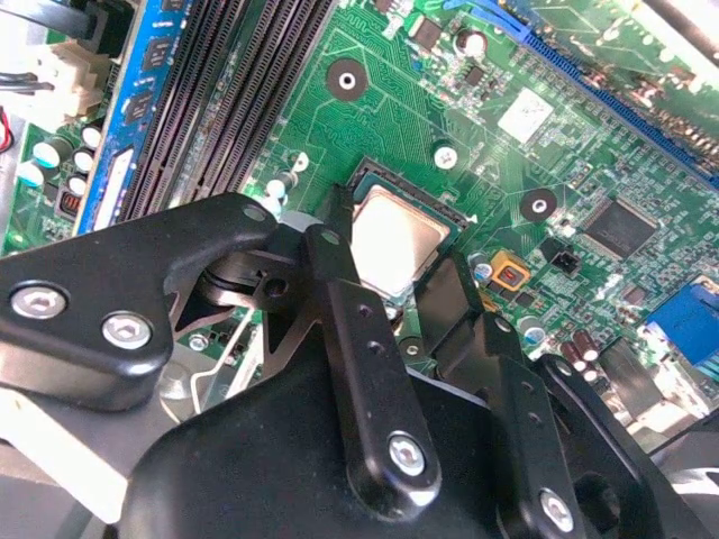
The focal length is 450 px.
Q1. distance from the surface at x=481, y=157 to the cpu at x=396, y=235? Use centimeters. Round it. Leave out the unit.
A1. 4

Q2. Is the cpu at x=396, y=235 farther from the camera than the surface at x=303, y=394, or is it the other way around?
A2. cpu at x=396, y=235

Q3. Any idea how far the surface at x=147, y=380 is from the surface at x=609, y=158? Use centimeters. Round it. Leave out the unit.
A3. 14

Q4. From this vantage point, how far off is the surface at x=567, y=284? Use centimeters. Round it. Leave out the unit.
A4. 16

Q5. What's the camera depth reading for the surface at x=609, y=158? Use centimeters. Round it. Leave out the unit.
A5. 14

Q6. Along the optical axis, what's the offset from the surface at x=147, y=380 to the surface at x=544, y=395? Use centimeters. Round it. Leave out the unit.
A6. 3

